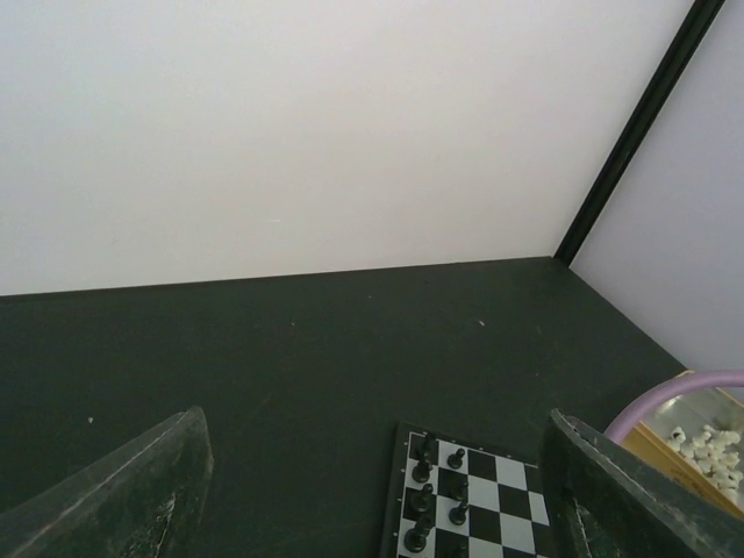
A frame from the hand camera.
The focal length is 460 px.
- How far do I shift left or right to line up with the small black pawn at (456,459)?
- 79 mm right
- Starting from the current fingertip position, how should the arm move in the gripper frame to reach the board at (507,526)?
- 122 mm right; 319 mm down; 215 mm forward
